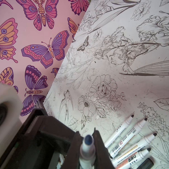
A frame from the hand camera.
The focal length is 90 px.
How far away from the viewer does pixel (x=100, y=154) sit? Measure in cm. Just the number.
6.6
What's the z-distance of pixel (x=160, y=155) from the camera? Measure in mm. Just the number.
186
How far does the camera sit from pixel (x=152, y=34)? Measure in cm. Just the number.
25.8
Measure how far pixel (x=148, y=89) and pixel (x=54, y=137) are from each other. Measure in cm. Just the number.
23.1
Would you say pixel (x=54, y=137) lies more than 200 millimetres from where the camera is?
No.
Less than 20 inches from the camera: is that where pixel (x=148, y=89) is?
Yes.
